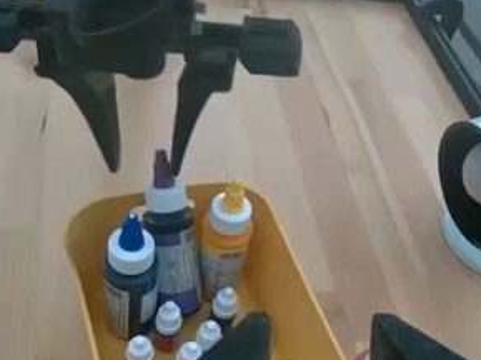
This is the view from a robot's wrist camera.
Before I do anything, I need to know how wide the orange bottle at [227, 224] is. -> Approximately 0.032 m.
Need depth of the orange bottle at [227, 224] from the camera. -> Approximately 0.363 m.
